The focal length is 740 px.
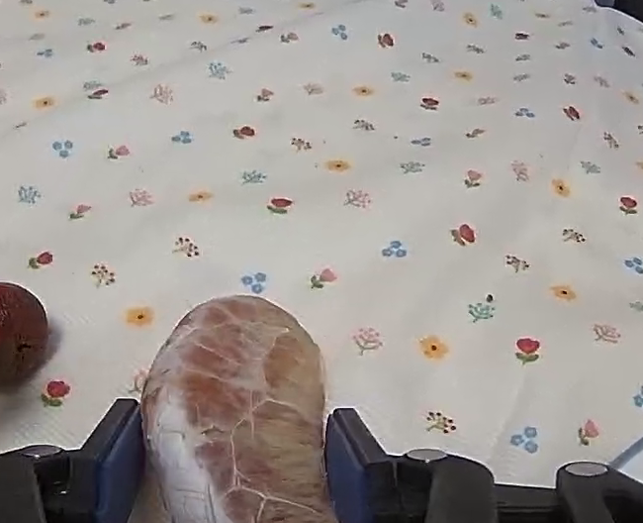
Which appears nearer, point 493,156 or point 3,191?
point 3,191

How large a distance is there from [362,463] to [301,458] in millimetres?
25

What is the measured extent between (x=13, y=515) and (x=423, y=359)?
130mm

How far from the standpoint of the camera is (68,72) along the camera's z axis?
0.903ft

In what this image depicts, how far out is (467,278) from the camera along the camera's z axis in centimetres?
21.1

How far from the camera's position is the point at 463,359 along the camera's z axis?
7.55 inches

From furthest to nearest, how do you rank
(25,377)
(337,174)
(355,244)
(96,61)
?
(96,61), (337,174), (355,244), (25,377)

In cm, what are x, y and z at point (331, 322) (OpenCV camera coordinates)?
(0.3, 1.6, 19.8)

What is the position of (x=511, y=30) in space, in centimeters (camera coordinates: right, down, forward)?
(9.0, -10.6, 32.5)

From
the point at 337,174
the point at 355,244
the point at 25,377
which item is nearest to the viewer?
the point at 25,377

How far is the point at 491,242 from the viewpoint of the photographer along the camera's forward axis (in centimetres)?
22.2

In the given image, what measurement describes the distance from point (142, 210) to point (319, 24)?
128 mm

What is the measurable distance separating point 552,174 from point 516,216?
3.0 cm

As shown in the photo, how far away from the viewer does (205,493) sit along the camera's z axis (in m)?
0.121

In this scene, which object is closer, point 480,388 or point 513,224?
point 480,388

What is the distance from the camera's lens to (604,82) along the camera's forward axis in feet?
0.979

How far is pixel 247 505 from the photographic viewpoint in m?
0.118

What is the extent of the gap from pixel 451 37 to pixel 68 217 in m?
0.188

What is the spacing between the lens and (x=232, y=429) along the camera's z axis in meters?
0.129

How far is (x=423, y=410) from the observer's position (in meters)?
0.180

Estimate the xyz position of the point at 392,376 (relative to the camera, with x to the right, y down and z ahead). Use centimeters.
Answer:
(1.8, 2.9, 18.7)

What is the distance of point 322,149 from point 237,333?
0.115 meters

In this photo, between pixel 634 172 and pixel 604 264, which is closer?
pixel 604 264
